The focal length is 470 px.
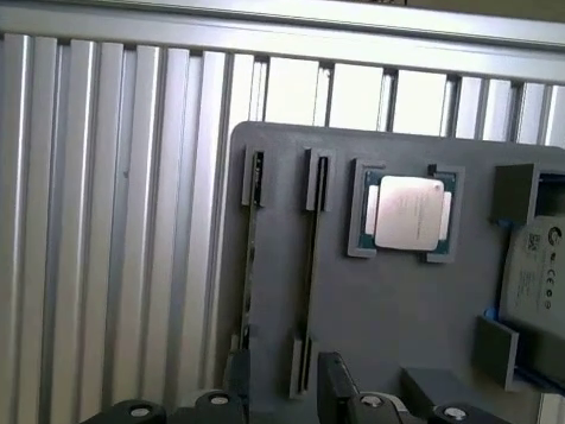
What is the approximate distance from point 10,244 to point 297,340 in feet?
0.61

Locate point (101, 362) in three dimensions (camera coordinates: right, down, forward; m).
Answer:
(-0.115, 0.096, 0.285)

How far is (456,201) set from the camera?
11.14 inches

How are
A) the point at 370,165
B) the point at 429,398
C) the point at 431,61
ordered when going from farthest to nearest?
1. the point at 431,61
2. the point at 370,165
3. the point at 429,398

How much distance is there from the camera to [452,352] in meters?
0.30

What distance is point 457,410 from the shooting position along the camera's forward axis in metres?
0.10

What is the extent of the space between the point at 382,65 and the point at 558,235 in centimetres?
13.8

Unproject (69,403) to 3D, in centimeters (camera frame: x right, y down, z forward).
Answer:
(-13.7, 12.3, 28.4)

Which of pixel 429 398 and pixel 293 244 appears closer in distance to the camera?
pixel 429 398

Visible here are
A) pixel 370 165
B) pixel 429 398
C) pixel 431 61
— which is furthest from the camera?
pixel 431 61

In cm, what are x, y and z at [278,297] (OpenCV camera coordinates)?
(-0.3, 5.3, 28.7)

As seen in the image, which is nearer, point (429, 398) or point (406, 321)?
point (429, 398)

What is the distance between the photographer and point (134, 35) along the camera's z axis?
0.921 ft

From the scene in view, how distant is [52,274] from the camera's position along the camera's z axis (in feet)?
0.93

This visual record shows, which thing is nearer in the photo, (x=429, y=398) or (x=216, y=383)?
(x=429, y=398)

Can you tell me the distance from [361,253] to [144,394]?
164 millimetres

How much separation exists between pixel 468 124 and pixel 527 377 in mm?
152

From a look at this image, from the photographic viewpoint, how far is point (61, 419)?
0.28 m

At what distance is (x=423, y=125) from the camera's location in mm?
298

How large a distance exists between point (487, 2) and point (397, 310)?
113.3cm

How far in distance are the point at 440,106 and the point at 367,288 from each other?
4.78 inches

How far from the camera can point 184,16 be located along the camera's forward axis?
11.30 inches

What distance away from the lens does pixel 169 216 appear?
28.7cm
